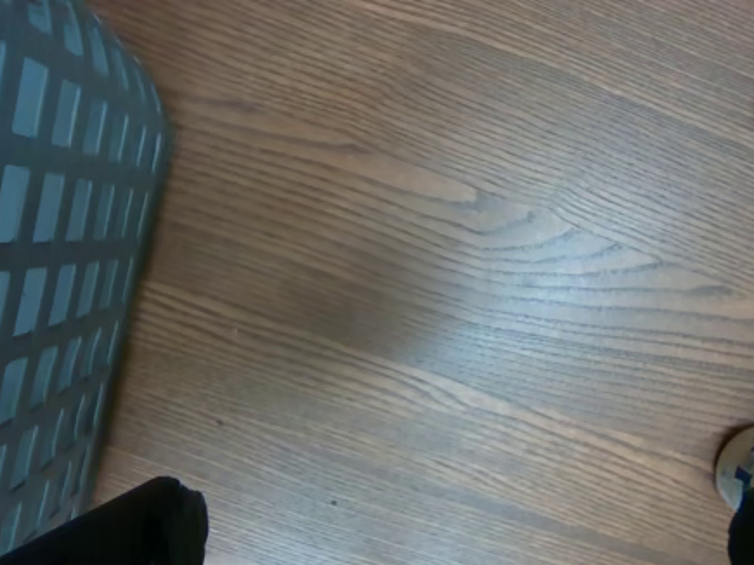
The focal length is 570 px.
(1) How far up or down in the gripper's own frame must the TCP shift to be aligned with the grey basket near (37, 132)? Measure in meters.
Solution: Shift 0.044 m up.
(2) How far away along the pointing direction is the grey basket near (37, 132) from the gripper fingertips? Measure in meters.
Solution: The grey basket near (37, 132) is 0.126 m ahead.
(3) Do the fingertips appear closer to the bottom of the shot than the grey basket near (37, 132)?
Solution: Yes.
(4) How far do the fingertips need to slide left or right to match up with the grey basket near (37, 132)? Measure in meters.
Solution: About 0.144 m to the left.
